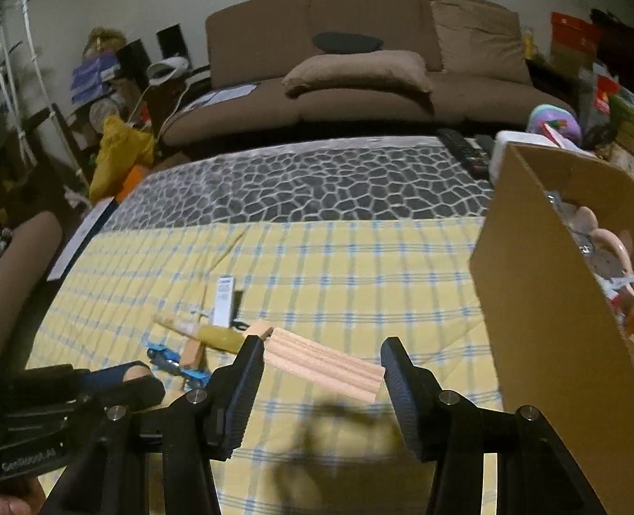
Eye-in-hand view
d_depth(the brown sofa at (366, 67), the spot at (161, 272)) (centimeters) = 44.5
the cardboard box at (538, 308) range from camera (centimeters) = 14.5
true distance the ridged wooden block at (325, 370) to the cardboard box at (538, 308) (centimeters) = 14.7
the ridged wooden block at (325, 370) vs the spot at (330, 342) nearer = ridged wooden block at (325, 370)
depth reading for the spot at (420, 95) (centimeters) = 83.3
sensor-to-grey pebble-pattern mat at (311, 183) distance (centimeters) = 45.5
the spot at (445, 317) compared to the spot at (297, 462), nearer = spot at (297, 462)
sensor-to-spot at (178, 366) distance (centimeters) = 23.5
